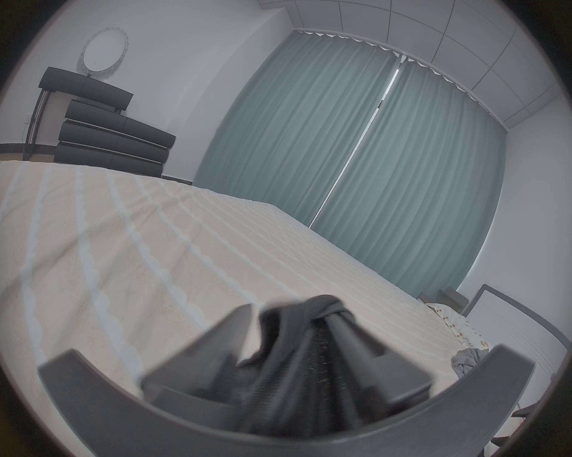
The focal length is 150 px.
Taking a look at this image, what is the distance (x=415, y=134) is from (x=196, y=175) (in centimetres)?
254.2

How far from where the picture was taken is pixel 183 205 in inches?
12.83

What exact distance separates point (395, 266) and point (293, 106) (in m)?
1.885

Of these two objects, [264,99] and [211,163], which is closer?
[264,99]

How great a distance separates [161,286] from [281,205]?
138.8 cm

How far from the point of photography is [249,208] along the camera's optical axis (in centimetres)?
66.9

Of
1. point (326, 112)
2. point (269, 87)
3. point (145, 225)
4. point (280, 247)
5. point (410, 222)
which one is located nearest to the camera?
point (145, 225)

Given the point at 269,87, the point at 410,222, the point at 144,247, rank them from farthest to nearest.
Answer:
the point at 269,87
the point at 410,222
the point at 144,247

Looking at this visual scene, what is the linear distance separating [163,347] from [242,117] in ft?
6.849

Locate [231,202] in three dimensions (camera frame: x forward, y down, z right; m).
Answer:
(0.615, -0.108, -0.219)

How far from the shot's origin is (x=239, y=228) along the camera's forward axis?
1.301 feet

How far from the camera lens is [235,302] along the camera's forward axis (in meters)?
0.174

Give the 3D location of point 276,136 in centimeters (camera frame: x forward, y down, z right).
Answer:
(145.1, -94.8, -8.6)

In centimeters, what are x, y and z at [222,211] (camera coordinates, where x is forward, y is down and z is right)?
(44.7, -5.2, -18.8)

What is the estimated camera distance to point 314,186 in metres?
1.375

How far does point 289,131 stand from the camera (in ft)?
4.610

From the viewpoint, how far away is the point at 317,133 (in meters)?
1.325

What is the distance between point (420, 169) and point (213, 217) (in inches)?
64.73

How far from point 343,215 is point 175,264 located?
4.369 ft

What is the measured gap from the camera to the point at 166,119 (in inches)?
50.20

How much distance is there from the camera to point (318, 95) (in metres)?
1.280

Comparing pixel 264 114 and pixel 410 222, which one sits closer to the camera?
pixel 410 222

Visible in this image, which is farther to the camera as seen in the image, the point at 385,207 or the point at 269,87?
the point at 269,87
